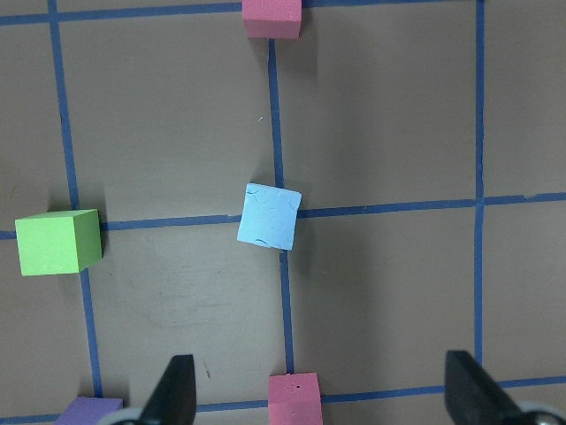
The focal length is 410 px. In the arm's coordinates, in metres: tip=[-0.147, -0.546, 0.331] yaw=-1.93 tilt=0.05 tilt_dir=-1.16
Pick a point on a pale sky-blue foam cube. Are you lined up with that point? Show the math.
Pale sky-blue foam cube: at (268, 221)
Spot straight below the gripper: (289, 248)
Error right in the image ≈ -0.022 m
Error up in the image ≈ 0.029 m
Image right, in the arm's axes = (cos(yaw), sin(yaw)) = (cos(-1.93), sin(-1.93)) = (-0.352, -0.936)
Image up, in the arm's axes = (-sin(yaw), cos(yaw)) = (0.936, -0.352)
Move = error right × image right + error up × image up = -0.022 × (-0.352, -0.936) + 0.029 × (0.936, -0.352) = (0.035, 0.010) m
New position = tip + move = (-0.147, -0.546) + (0.035, 0.010) = (-0.112, -0.536) m
Distance to move = √(0.035² + 0.010²) = 0.036 m
Lined up (within 0.02 m)? 0.036 ≥ 0.02, so no
